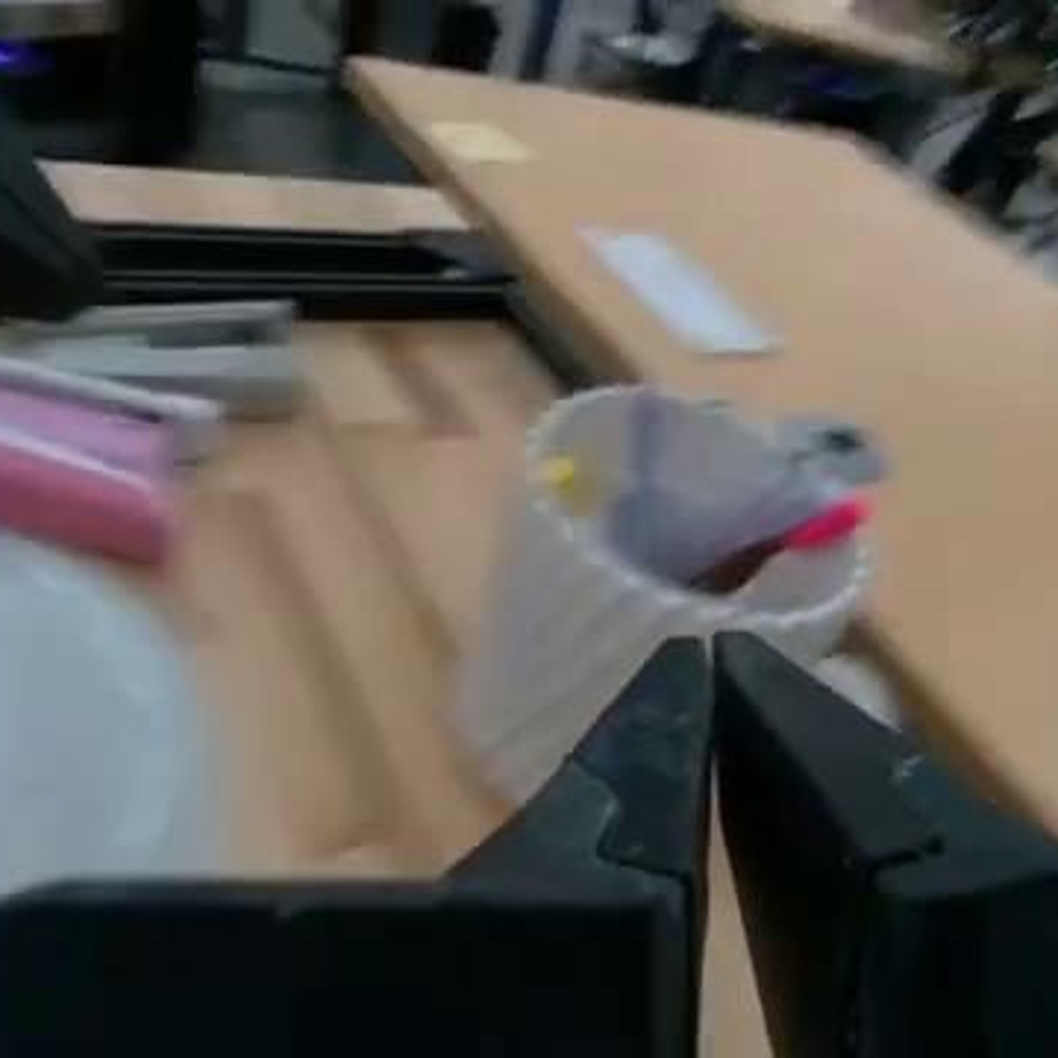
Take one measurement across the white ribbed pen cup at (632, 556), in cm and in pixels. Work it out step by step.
True size ≈ 12.3 cm
Endpoints: (481, 628), (813, 471)
Size in the image = sqrt((813 - 481)^2 + (628 - 471)^2) = 367 px
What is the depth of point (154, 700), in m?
0.33
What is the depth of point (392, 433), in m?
0.48
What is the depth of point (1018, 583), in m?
0.58
